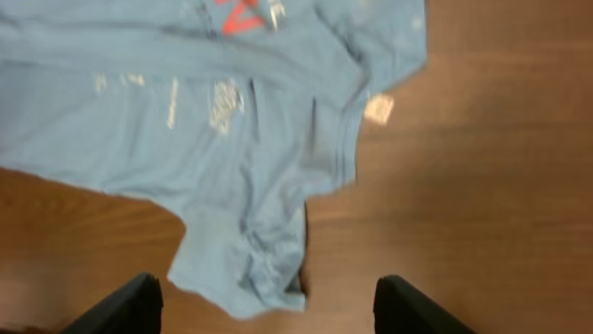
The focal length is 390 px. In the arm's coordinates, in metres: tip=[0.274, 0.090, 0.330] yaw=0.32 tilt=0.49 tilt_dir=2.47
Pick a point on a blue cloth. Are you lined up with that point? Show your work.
Blue cloth: pixel (169, 93)
Where the gripper would land: (357, 176)
Gap right in the picture ≈ -0.230 m
Gap up in the picture ≈ 0.097 m
Picture right, in the arm's axes = (cos(yaw), sin(yaw)) = (cos(0.32), sin(0.32)) = (0.949, 0.315)
Picture up, in the arm's axes = (-sin(yaw), cos(yaw)) = (-0.315, 0.949)
Move = gap right × picture right + gap up × picture up = -0.230 × (0.949, 0.315) + 0.097 × (-0.315, 0.949) = (-0.249, 0.020) m
New position = tip + move = (0.274, 0.090) + (-0.249, 0.020) = (0.025, 0.110) m
Length of the move = √((-0.249)² + 0.020²) = 0.250 m
Lined up (within 0.02 m)? 0.250 ≥ 0.02, so no
